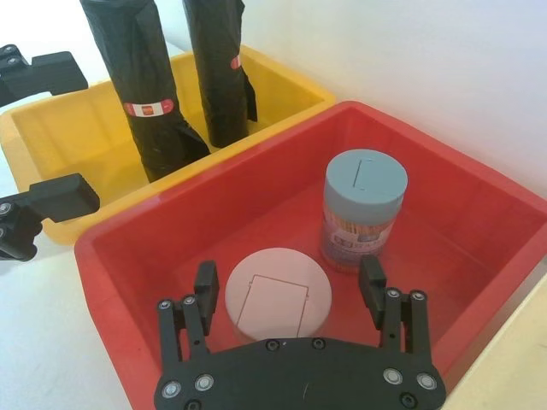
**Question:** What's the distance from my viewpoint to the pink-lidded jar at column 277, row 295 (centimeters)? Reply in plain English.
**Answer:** Along the camera's viewing axis, the pink-lidded jar at column 277, row 295 is 15.2 centimeters out.

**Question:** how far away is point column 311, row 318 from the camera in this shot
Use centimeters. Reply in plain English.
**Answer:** Measured from the camera, point column 311, row 318 is 14.8 centimeters away.

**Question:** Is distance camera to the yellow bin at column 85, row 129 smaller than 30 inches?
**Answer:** yes

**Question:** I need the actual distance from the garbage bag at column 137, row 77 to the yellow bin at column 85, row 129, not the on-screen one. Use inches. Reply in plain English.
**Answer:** The garbage bag at column 137, row 77 and the yellow bin at column 85, row 129 sit about 5.6 inches from each other.

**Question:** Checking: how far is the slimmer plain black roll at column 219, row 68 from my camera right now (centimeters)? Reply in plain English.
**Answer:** The slimmer plain black roll at column 219, row 68 is at a depth of 27.6 centimeters.

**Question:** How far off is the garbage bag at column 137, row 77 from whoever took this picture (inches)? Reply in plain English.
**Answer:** From the viewpoint of this photo, the garbage bag at column 137, row 77 is 8.4 inches away.

